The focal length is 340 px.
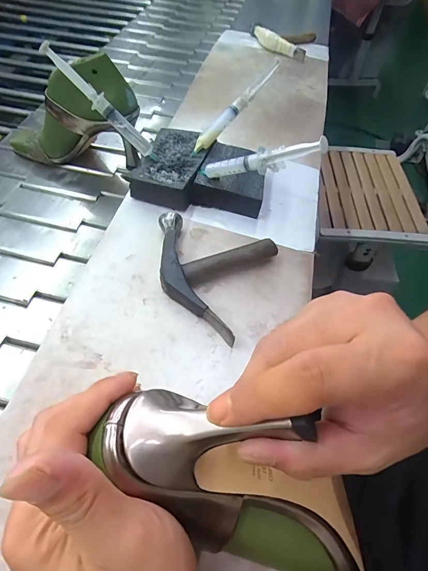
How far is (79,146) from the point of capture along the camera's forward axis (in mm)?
532

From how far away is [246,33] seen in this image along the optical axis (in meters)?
0.786

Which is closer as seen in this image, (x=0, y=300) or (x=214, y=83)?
(x=0, y=300)

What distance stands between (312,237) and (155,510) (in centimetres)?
34.8

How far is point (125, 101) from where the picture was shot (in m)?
0.470

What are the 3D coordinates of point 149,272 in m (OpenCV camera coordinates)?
(-0.071, -0.015, 0.371)

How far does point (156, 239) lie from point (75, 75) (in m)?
0.207

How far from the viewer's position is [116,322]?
0.335 meters

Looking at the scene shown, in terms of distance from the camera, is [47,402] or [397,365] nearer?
[397,365]

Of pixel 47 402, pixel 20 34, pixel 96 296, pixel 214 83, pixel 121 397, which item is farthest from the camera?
pixel 20 34

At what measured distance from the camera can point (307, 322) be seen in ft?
0.550

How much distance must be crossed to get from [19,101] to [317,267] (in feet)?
2.702

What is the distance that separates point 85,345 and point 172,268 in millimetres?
112

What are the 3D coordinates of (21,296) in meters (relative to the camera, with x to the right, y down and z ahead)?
(-0.234, 0.014, 0.410)

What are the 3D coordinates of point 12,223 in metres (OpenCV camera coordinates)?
(-0.286, -0.088, 0.478)

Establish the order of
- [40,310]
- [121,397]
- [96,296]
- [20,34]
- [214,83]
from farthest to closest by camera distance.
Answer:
[20,34]
[214,83]
[40,310]
[96,296]
[121,397]

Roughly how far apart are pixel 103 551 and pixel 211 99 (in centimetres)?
65.0

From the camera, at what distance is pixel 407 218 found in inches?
33.39

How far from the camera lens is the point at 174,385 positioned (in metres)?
0.302

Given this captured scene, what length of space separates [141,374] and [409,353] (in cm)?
22.9

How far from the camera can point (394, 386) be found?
13.5 cm

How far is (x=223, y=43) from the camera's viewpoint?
0.759 metres

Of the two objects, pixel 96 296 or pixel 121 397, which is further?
pixel 96 296
